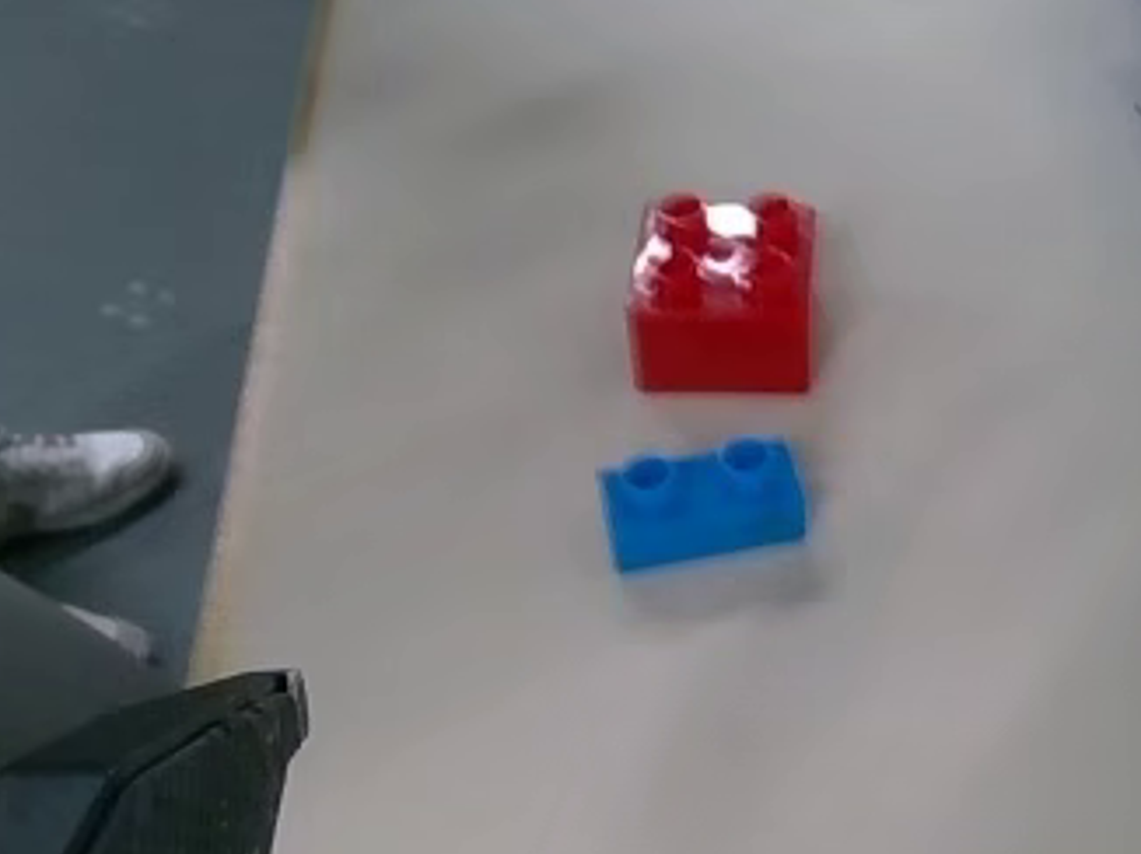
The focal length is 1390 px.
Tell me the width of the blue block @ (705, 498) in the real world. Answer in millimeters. About 17 mm.
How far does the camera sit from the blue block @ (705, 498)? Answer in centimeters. About 22.1 cm.
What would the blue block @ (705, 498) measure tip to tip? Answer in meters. About 0.032 m.
